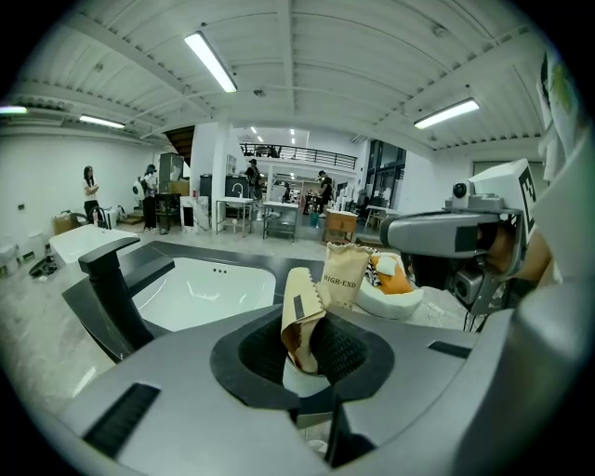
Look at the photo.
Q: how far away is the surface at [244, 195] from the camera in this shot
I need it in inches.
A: 126 in
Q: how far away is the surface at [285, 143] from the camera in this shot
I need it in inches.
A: 203 in
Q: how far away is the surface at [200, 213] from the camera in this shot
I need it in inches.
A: 112 in
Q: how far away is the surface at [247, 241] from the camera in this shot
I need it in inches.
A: 112 in
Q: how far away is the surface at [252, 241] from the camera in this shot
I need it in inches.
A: 113 in
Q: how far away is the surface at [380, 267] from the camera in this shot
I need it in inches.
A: 58 in
